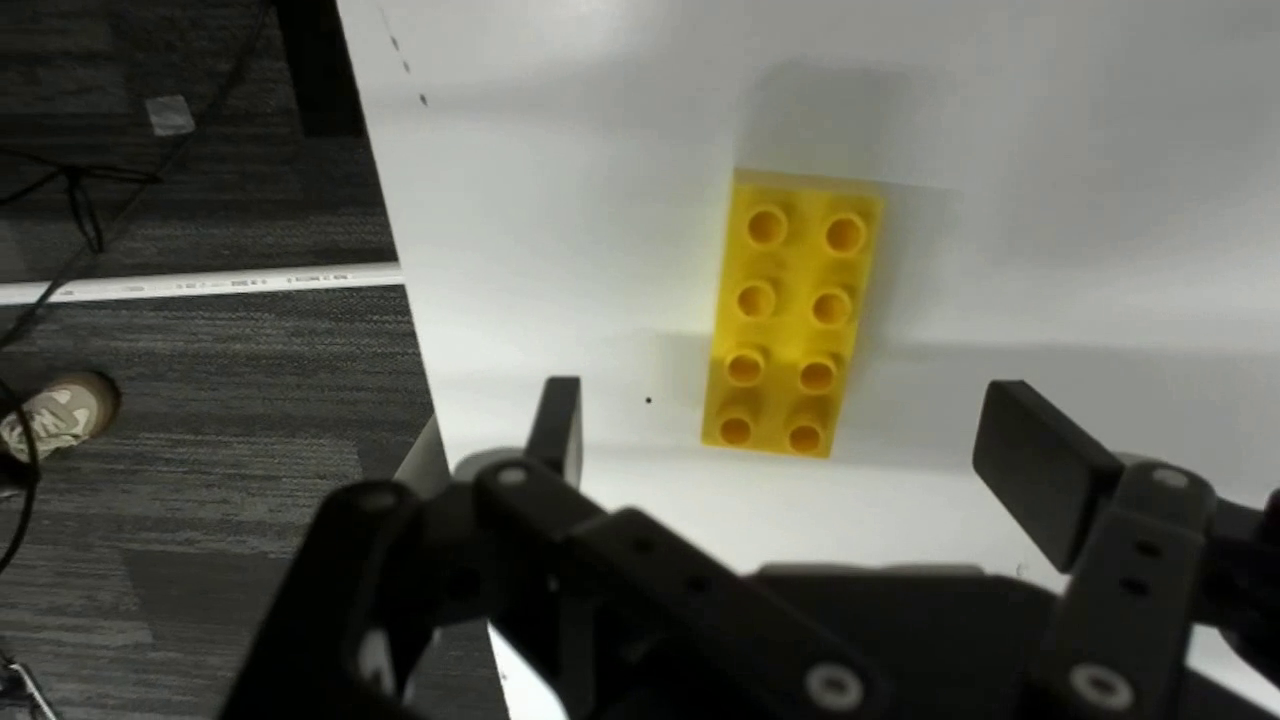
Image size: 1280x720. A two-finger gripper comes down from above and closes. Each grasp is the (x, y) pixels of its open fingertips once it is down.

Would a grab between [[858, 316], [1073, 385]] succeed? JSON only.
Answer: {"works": false, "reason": "finger_hits_object"}

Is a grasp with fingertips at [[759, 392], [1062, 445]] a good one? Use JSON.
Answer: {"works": false, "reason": "finger_hits_object"}

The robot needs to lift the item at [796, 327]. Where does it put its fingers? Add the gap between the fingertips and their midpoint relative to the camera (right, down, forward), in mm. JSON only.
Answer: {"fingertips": [[670, 299], [891, 321]], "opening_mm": 54, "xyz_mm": [34, -13, 179]}

